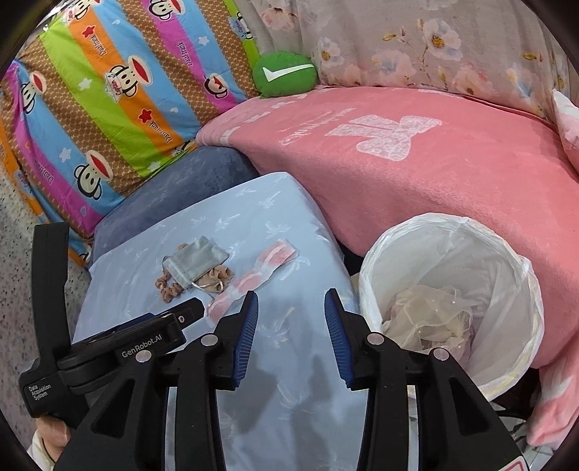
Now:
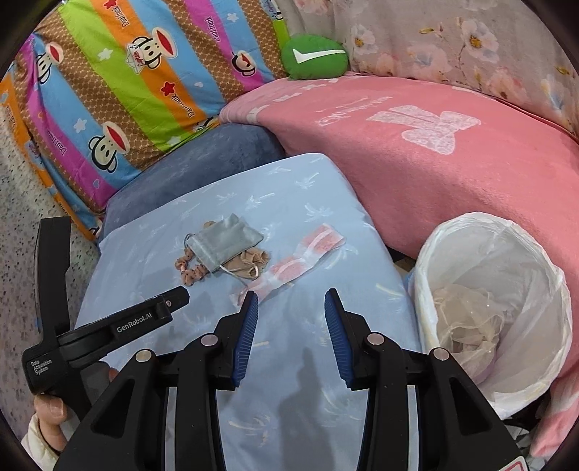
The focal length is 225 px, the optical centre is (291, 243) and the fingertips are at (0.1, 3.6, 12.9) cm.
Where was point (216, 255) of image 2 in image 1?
[188, 274]
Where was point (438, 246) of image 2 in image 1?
[386, 251]
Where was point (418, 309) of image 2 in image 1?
[361, 311]
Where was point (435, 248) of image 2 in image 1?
[381, 253]
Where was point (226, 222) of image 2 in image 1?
[197, 244]
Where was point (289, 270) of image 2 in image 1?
[248, 283]
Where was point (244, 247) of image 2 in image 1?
[212, 266]
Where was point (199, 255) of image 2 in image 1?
[174, 274]
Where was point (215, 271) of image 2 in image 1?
[189, 288]
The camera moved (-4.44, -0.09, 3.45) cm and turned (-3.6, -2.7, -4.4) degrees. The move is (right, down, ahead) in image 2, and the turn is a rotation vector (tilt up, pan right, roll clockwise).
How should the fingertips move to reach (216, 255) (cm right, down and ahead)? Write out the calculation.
Match in image 1: (188, 274)
Lens distortion: too large to triangulate
Estimated depth ≈ 29.6 cm
Right of the camera ≈ -10.3 cm
Down from the camera ≈ 1.6 cm
Offset = (right, down, depth) − fingertips = (-10.3, 1.6, 29.6) − (0.1, 3.6, 12.9) = (-10.4, -2.0, 16.7) cm
Between the fingers? no
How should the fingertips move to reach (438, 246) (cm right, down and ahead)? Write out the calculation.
Match in image 1: (386, 251)
Lens distortion: too large to triangulate
Estimated depth ≈ 22.9 cm
Right of the camera ≈ 17.9 cm
Down from the camera ≈ 0.4 cm
Offset = (right, down, depth) − fingertips = (17.9, 0.4, 22.9) − (0.1, 3.6, 12.9) = (17.8, -3.2, 10.0) cm
Between the fingers? no
